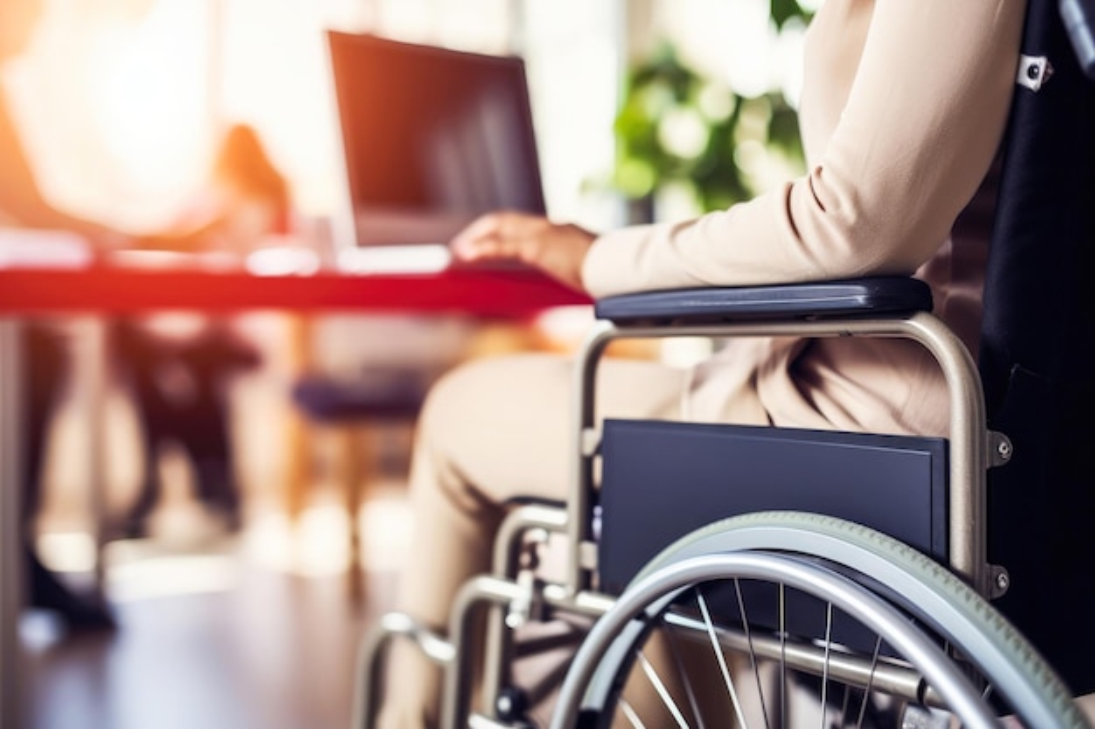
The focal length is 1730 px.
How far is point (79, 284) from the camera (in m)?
2.340
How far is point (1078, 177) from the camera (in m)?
1.956
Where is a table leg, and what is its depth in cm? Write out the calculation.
Position in the image: (95, 425)
Opposite edges: (91, 317), (102, 593)
Span in pixels = sqrt((102 - 91)^2 + (593 - 317)^2) = 276 px
Physical span: about 63.3 cm
Distance = focal length * physical span / span in pixels = 1730 * 63.3 / 276 = 396.8 cm
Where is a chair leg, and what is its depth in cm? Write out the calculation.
Position in the image: (354, 495)
Opposite edges: (355, 425), (355, 604)
Span in pixels = 604 - 425 = 179 px
Physical span: about 41.7 cm
Distance = focal length * physical span / span in pixels = 1730 * 41.7 / 179 = 403.0 cm
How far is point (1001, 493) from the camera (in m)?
1.939
